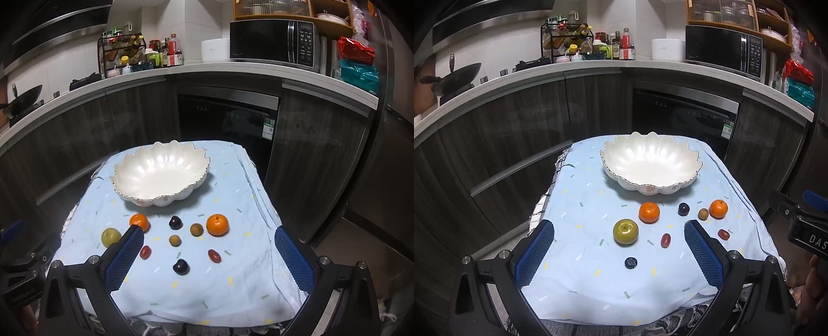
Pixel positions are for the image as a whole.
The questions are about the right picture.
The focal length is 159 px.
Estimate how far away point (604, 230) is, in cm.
31.1
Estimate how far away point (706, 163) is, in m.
0.493
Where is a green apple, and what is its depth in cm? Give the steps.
Location: (626, 231)
Edge pixels: (612, 232), (638, 232)
Apparent span = 638 − 612 = 26 px
True span ≈ 4.7 cm
Distance from the camera = focal length × true span / apparent span = 159 × 4.7 / 26 = 28.7 cm
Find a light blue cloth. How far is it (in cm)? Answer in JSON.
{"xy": [595, 284], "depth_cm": 22.1}
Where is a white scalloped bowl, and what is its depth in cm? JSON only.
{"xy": [650, 163], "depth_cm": 49.5}
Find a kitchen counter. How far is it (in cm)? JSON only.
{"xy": [595, 67], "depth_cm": 63.3}
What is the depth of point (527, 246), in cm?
7.2
